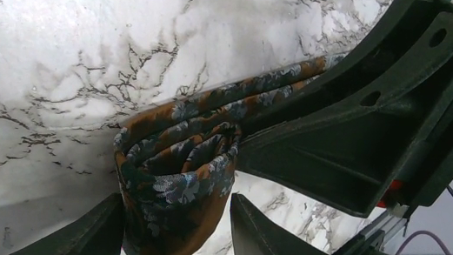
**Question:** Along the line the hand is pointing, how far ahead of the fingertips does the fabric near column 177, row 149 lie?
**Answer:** Close to 0.033 metres.

